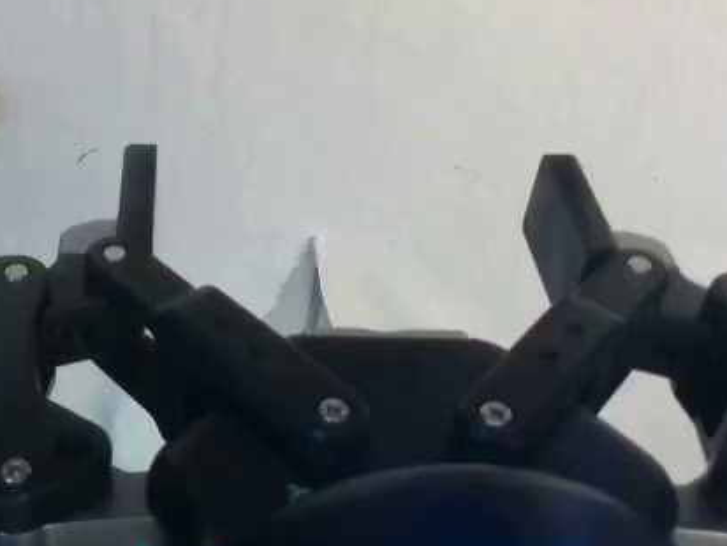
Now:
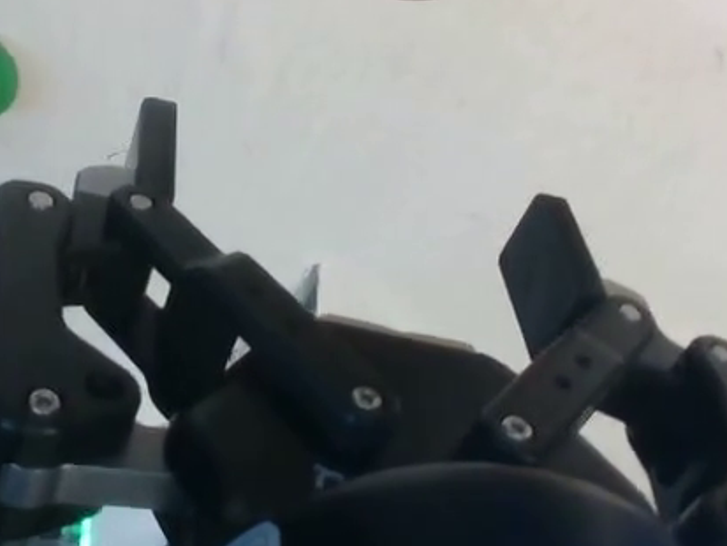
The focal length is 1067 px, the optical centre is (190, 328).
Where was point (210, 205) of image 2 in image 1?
[190, 192]
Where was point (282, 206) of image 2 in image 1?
[261, 184]
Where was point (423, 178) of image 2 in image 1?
[394, 136]
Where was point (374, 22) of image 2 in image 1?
out of view
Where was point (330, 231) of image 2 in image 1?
[316, 203]
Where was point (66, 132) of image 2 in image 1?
[36, 141]
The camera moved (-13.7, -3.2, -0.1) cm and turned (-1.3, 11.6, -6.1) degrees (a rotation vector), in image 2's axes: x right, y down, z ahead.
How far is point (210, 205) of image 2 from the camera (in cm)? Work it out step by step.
Same point in image 1: (190, 192)
Lens distortion: small
Without the rotation = (190, 192) rotated by (1.3, -11.6, 6.1) degrees = (-13, 153)
Disparity in x = -13 - 210 = -223 px
Pixels from centre = -13 - 190 = -203 px
Depth = (focal length × move right - pixels from centre × move ahead) / disparity = (1067 × (-13.7) - (-203) × (-0.1)) / (-223) = (-14617.9 - 20.3) / (-223) = -14638.2 / (-223) = 65.6 cm
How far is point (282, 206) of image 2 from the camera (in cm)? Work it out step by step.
Same point in image 1: (261, 184)
Lens distortion: small
Without the rotation = (261, 184) rotated by (1.3, -11.6, 6.1) degrees = (61, 155)
Disparity in x = 61 - 282 = -221 px
Pixels from centre = 61 - 190 = -129 px
Depth = (focal length × move right - pixels from centre × move ahead) / disparity = (1067 × (-13.7) - (-129) × (-0.1)) / (-221) = (-14617.9 - 12.9) / (-221) = -14630.8 / (-221) = 66.2 cm
